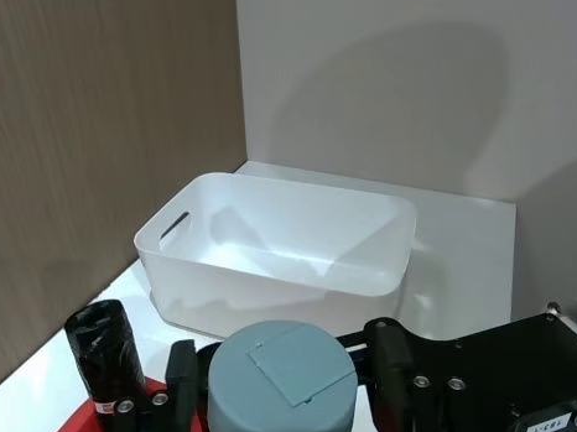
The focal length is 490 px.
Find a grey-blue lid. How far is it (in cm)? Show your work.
Pixel: (282, 376)
Endpoints: (210, 396), (356, 378)
Span in pixels = sqrt((356 - 210)**2 + (396 - 378)**2) = 147 px
Real span ~ 4.9 cm
Depth = focal length * real span / span in pixels = 490 * 4.9 / 147 = 16.3 cm
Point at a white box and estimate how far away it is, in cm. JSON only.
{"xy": [242, 250], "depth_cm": 70.9}
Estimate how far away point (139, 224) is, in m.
0.694
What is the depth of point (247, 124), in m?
0.934
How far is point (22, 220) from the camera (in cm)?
51.4
